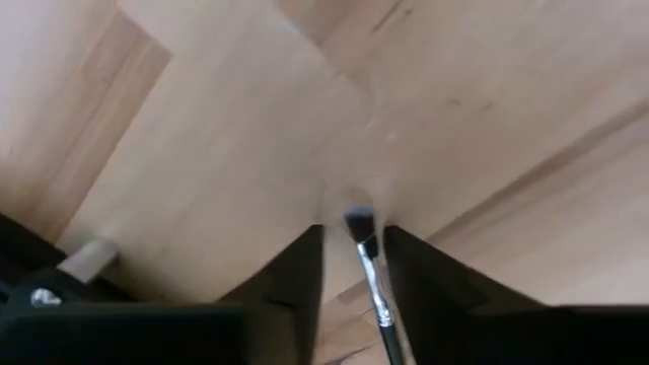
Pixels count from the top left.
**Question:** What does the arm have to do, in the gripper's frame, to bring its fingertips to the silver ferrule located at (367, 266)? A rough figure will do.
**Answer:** right 3 mm, down 8 mm, back 2 mm

